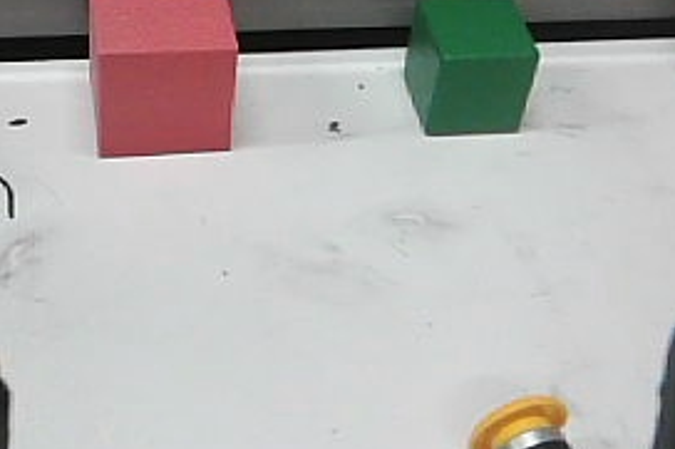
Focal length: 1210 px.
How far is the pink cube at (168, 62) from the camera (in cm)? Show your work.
True span ≈ 6.0 cm
Endpoints: (93, 62), (236, 62)
Span in pixels = 236 − 93 = 143 px
Distance = focal length × true span / span in pixels = 1210 × 6.0 / 143 = 50.8 cm
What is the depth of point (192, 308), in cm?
48.7
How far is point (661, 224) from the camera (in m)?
0.56
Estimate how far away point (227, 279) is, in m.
0.50
